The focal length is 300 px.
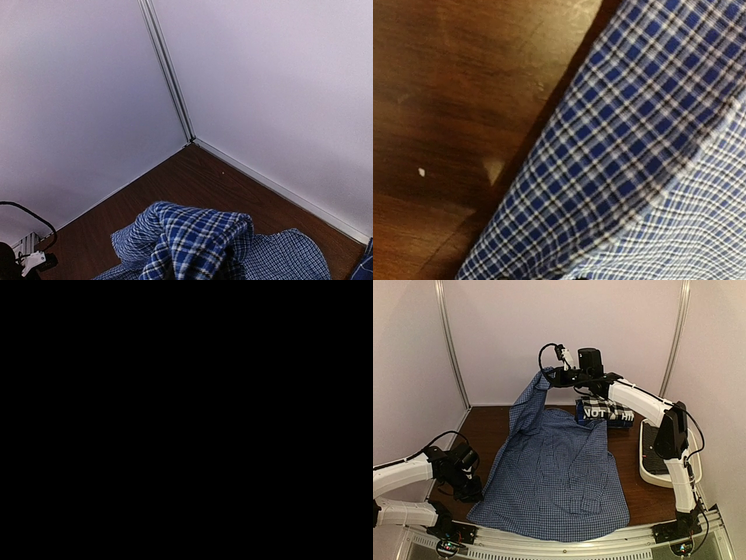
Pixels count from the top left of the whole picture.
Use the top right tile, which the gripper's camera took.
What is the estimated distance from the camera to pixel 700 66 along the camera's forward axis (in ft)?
0.260

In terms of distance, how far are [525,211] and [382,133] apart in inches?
2.25

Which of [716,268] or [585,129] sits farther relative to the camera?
[716,268]

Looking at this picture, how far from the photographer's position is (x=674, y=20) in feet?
0.264

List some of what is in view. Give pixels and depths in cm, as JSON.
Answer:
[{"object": "bare brown table", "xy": [383, 94], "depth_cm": 8.5}, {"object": "blue-and-white check shirt", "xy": [673, 138], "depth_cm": 8.1}]

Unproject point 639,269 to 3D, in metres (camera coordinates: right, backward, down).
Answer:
(0.042, -0.138, 0.066)

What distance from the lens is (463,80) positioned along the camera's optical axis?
0.090 m

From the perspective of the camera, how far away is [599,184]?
8.8 centimetres

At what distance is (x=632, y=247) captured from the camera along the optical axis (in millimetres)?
126

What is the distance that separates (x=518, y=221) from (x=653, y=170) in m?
0.048

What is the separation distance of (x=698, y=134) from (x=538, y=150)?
0.169 feet

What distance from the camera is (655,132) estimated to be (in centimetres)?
8.3

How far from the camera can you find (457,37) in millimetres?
84

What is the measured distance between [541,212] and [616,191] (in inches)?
1.03

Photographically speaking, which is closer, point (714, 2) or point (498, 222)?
point (714, 2)

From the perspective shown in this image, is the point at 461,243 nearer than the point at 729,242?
Yes

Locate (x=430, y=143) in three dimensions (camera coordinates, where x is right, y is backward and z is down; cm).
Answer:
(-4.5, -9.6, 0.1)

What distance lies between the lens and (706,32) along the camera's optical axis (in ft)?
0.256
